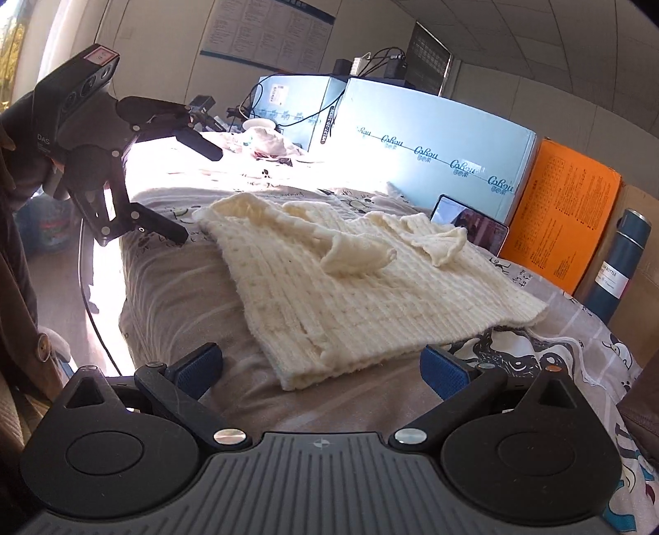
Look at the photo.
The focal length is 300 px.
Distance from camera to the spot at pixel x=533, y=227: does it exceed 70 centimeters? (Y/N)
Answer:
N.
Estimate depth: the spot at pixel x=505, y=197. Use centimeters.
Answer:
~51.5 centimeters.
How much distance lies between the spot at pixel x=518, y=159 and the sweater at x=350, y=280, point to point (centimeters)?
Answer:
~50.2 centimeters.
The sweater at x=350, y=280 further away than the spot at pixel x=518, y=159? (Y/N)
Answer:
N.
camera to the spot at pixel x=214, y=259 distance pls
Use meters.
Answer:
~0.219 meters.
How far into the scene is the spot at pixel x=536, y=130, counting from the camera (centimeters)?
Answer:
~292.1 centimeters.
